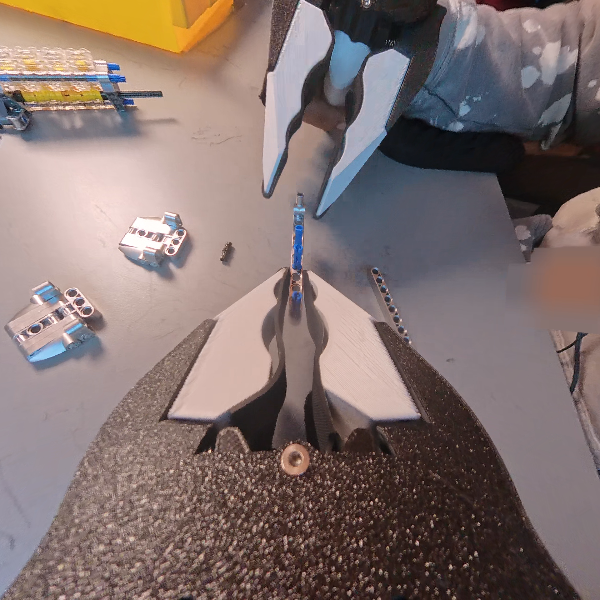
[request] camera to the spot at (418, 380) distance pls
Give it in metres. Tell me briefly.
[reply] Depth: 0.074 m.
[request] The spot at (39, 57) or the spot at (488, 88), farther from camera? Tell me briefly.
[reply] Probably the spot at (488, 88).
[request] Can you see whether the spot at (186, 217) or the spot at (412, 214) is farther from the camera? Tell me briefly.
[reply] The spot at (412, 214) is deeper.
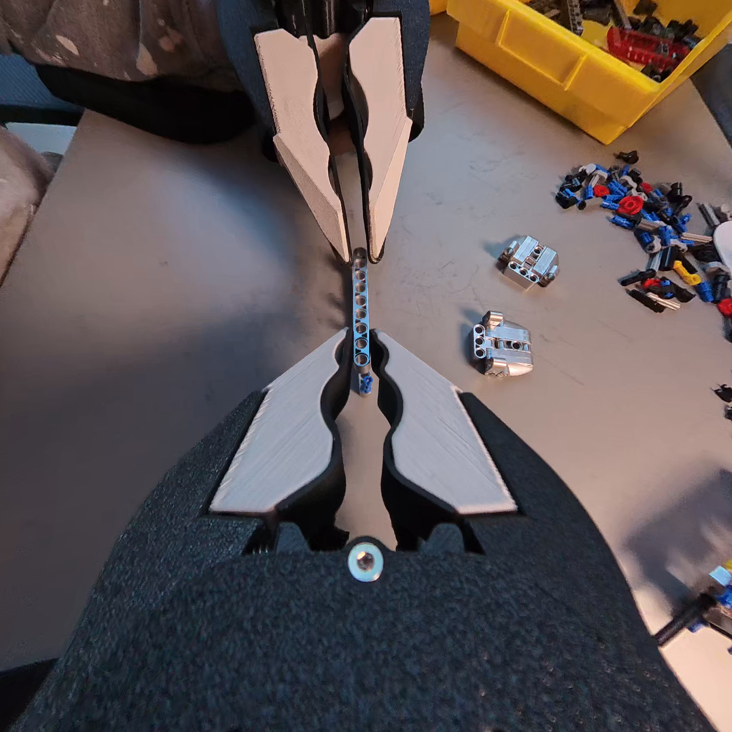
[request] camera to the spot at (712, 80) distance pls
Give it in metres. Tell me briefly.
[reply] Depth: 0.335 m.
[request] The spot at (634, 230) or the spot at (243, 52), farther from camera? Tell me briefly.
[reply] Probably the spot at (634, 230).
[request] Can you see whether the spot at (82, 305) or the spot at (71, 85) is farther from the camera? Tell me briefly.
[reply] The spot at (71, 85) is deeper.
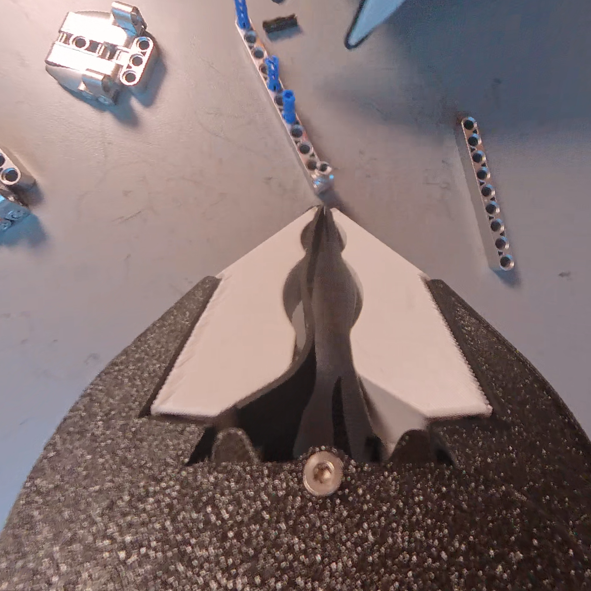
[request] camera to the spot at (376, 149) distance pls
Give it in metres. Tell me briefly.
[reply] Depth: 0.151 m.
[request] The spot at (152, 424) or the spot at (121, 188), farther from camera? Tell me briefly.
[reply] Probably the spot at (121, 188).
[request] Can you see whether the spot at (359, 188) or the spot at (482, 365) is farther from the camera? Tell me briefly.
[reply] The spot at (359, 188) is deeper.
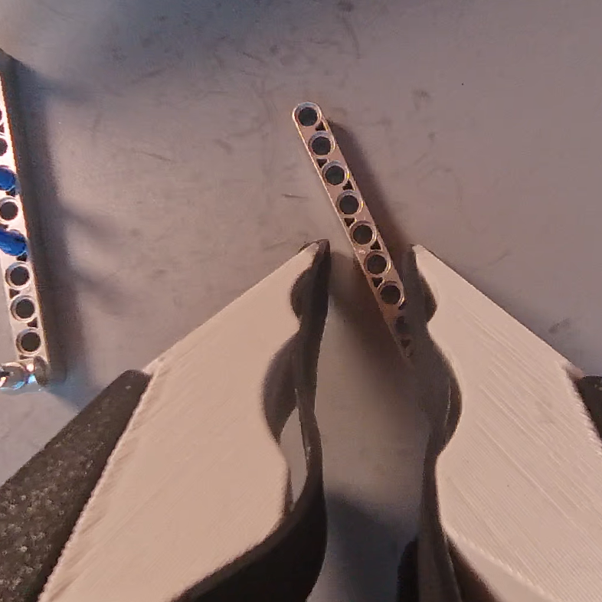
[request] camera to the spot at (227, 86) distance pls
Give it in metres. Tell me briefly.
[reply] Depth: 0.164 m.
